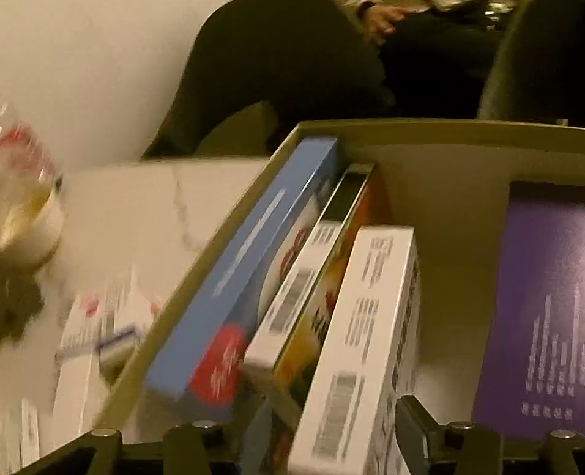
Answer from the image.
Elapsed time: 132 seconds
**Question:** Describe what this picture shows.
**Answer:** Several packages stand side by side in an open bin on a pale table, with gripper parts along the bottom edge and dark chairs behind.

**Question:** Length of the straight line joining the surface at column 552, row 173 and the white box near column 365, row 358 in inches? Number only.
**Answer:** 5.6

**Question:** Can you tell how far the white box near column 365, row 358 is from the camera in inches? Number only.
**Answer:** 7.1

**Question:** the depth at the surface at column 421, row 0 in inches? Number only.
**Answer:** 33.7

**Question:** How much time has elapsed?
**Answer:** The elapsed time is 132 seconds.

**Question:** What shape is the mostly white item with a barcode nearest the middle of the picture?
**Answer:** It is a long rectangular box.

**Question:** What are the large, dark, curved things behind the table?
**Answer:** Chairs

